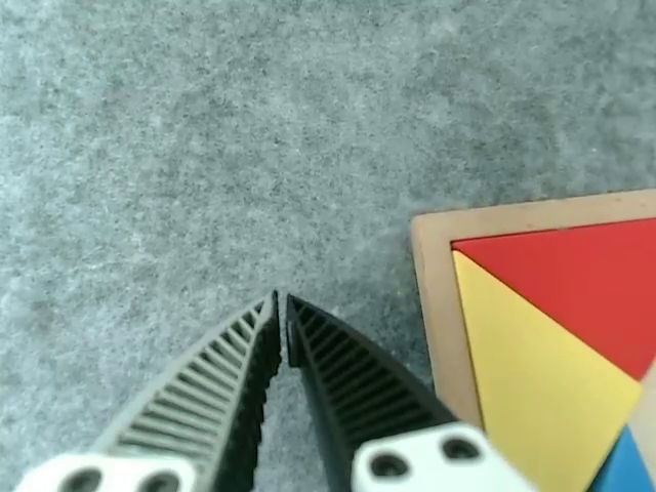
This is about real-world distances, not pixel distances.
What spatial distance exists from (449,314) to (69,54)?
0.443 feet

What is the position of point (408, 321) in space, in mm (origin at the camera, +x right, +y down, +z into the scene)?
(26, 23, 134)

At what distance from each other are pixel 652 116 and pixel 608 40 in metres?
0.027

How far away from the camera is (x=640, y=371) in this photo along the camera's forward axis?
5.09 inches

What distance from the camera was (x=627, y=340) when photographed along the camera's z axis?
130mm

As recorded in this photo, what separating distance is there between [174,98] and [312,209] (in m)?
0.053

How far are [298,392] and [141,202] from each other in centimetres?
7.0

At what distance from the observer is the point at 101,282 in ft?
0.434

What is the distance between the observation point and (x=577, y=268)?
0.434 ft

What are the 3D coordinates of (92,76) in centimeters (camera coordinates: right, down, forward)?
(-6.7, -4.9, 14.0)

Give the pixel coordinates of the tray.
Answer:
(429,278)

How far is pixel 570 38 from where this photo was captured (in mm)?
144

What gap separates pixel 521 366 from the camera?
128 mm

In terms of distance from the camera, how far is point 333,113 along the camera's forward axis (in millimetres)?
140

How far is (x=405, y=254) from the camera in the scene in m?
0.136
